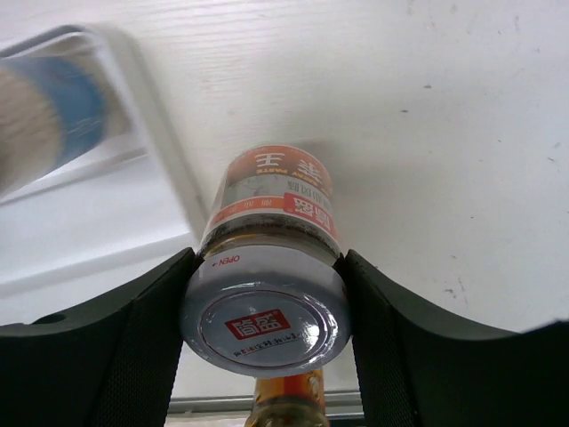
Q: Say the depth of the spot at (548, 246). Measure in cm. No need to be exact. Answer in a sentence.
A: In this image, the depth of the spot at (548, 246) is roughly 30 centimetres.
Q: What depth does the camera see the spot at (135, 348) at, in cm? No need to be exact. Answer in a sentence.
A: The distance from the camera to the spot at (135, 348) is 9 centimetres.
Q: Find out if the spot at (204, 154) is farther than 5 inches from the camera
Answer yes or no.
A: Yes.
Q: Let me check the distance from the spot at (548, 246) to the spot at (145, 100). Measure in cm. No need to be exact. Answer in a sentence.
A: From the spot at (548, 246) to the spot at (145, 100) it is 35 centimetres.
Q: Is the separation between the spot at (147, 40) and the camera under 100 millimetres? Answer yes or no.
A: No.
